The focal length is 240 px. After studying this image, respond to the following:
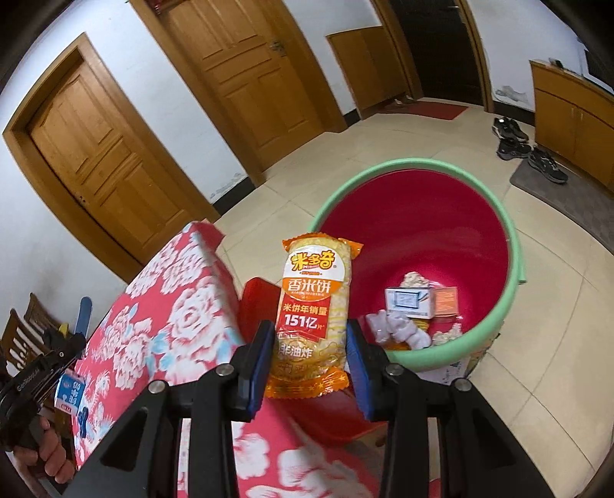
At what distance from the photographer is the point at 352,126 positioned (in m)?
1.804

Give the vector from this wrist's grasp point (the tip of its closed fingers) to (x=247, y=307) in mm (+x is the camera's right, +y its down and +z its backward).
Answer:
(-83, 19, -182)

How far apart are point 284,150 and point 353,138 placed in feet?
2.018

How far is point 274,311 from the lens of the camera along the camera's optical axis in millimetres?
349

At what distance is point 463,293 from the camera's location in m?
0.344

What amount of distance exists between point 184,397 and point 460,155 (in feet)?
4.923

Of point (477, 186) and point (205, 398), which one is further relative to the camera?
point (477, 186)

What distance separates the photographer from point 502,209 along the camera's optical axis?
17.1cm

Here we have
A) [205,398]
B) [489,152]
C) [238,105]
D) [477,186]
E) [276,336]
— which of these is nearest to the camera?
[205,398]

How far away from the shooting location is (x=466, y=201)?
9.05 inches

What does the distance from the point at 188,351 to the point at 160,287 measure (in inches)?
6.89

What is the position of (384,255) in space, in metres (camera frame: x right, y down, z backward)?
(0.130, -0.018, -0.385)

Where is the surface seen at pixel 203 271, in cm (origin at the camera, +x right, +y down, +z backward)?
(-13.9, 0.7, -29.6)

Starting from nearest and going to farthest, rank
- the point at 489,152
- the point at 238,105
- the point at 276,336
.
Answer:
1. the point at 276,336
2. the point at 489,152
3. the point at 238,105

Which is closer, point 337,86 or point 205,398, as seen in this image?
point 205,398

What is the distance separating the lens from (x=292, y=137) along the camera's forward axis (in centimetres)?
186.0

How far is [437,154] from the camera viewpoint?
111.5 centimetres

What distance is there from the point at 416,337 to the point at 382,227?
18.3 cm

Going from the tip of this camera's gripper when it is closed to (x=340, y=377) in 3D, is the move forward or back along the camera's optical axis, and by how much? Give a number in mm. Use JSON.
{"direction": "back", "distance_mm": 24}

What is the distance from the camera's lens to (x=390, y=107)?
70.76 inches

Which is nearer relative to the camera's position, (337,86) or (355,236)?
(355,236)

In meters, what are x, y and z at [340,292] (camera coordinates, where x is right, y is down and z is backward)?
(0.017, 0.014, -0.121)

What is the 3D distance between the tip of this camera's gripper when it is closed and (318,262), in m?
0.039

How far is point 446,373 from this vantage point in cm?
31.8

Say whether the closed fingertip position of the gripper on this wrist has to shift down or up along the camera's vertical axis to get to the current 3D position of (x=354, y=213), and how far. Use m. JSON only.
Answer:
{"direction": "up", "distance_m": 0.109}

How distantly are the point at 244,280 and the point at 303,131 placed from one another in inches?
59.52

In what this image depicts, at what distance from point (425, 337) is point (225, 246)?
1.323 metres
